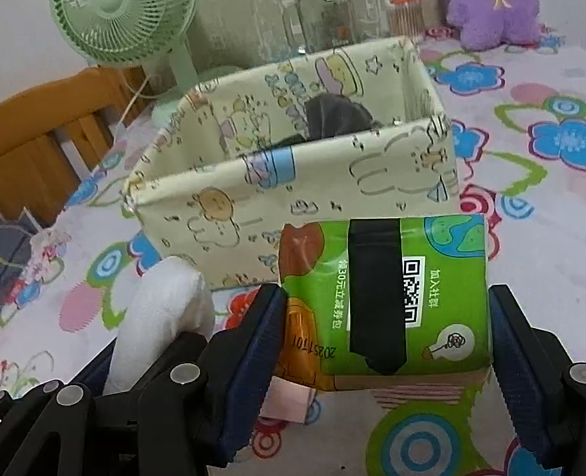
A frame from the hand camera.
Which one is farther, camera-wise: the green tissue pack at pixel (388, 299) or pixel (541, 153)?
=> pixel (541, 153)
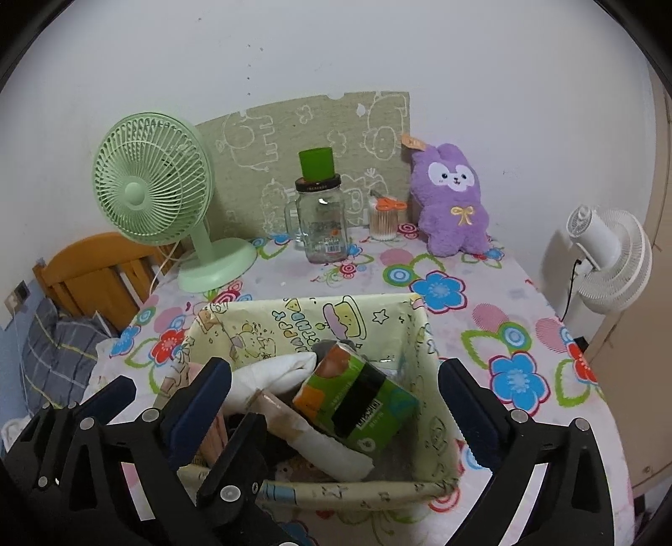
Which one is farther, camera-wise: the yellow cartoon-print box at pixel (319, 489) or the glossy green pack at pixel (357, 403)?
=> the glossy green pack
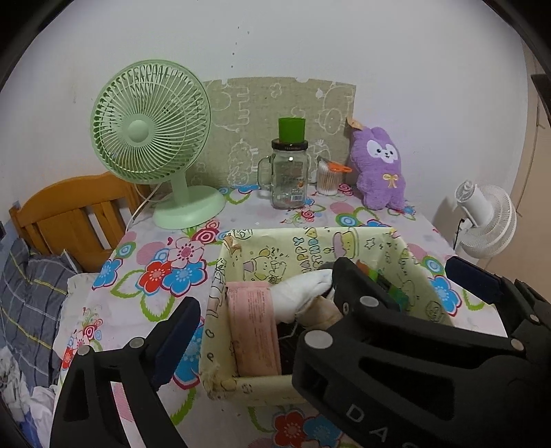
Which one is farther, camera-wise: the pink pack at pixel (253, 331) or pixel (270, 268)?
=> pixel (270, 268)
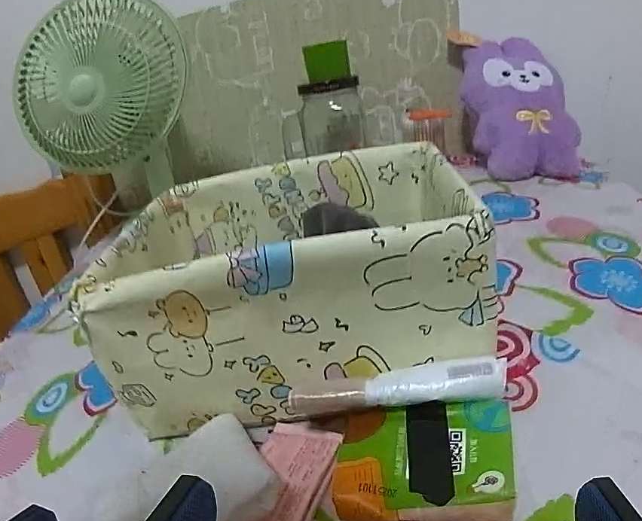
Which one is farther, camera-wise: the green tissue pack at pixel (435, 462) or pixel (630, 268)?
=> pixel (630, 268)
